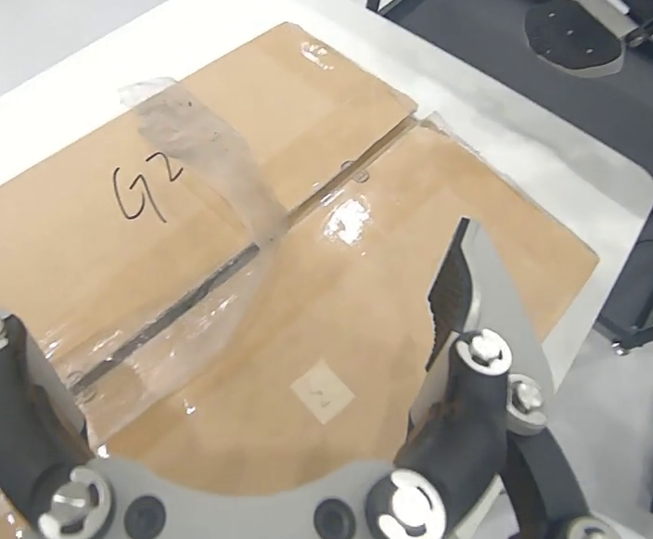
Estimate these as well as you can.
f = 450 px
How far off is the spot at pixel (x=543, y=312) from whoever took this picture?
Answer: Around 23.2 centimetres.
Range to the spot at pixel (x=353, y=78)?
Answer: About 27.6 centimetres.
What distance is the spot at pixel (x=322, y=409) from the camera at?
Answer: 19.5 centimetres, roughly.
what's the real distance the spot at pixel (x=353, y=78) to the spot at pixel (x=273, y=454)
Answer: They're about 21.7 centimetres apart.
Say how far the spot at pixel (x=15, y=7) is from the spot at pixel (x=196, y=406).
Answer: approx 190.0 centimetres
